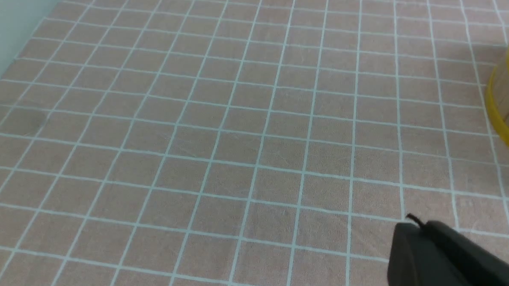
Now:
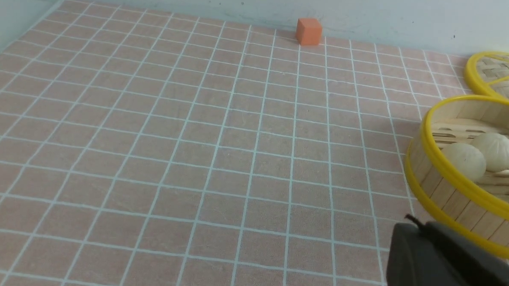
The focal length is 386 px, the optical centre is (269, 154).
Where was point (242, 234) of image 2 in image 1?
[304, 178]
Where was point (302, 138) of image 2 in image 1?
[366, 73]
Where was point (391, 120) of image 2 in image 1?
[471, 46]
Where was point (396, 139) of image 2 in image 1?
[476, 68]
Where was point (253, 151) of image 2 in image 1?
[313, 91]
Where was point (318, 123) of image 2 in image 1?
[385, 55]
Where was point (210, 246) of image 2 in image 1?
[272, 191]
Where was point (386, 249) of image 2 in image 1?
[462, 192]
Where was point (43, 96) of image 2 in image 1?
[102, 44]
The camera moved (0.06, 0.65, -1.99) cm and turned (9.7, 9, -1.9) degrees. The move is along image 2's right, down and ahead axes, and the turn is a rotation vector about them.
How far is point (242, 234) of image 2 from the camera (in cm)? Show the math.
Same point in image 1: (304, 178)
Lens distortion: small
With the camera's turn undone = (304, 178) rotated by (-9.7, -9, 1.9) degrees = (241, 245)
Shift in y = 245 − 234 = 11 px
Pixels from centre = 245 − 154 = 91 px
Depth = (focal length × move down − pixels from centre × move ahead) ÷ shift = (386 × 0.65 − 91 × (-1.99)) ÷ 11 = (250.9 − (-181.09)) ÷ 11 = 431.99 ÷ 11 = 39.3 cm
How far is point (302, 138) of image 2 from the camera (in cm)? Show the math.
Same point in image 1: (366, 73)
Lens distortion: small
With the camera's turn undone = (366, 73) rotated by (-9.7, -9, 1.9) degrees = (304, 143)
Shift in y = 143 − 138 = 5 px, too small to triangulate
Estimated depth ≈ 52.1 cm
